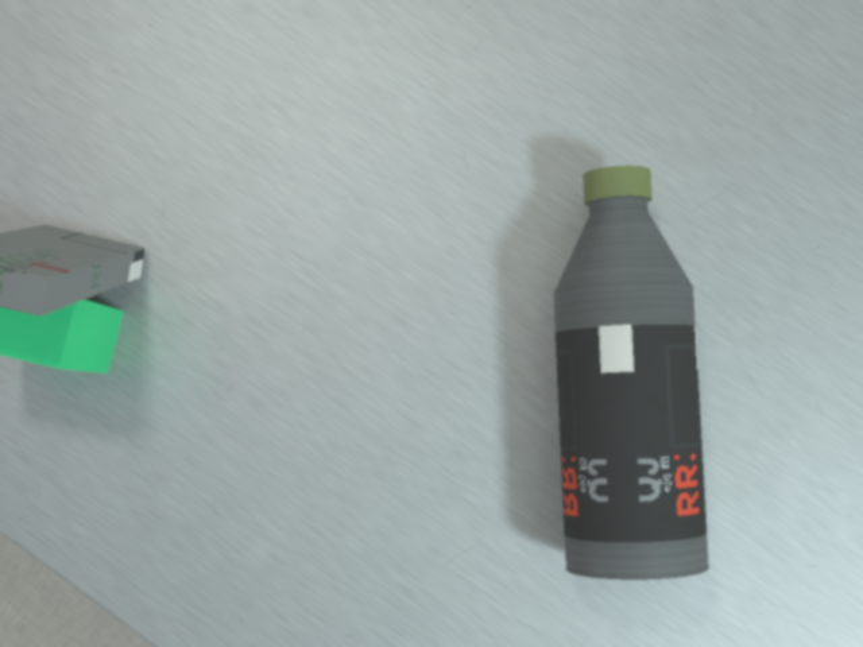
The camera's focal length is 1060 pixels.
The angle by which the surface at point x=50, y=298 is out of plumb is 1 deg.
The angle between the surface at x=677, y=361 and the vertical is 56 deg.
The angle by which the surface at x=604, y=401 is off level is 28 deg.
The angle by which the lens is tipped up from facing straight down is 4 deg.
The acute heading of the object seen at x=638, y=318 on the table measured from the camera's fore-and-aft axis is 3 deg.
